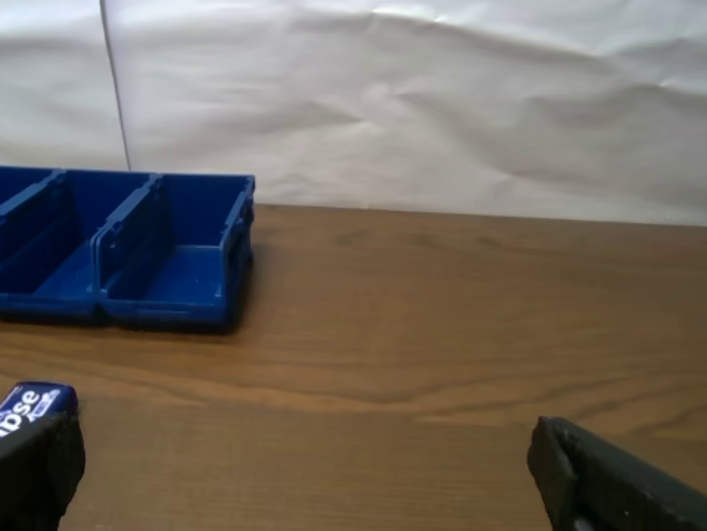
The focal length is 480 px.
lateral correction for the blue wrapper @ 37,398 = left
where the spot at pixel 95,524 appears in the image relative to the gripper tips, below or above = below
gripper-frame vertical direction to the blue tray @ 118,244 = down
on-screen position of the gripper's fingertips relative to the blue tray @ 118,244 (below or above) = below
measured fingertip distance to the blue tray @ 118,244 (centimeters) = 32
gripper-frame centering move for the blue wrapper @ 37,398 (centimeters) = 17 left and 13 down
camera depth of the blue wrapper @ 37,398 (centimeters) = 29
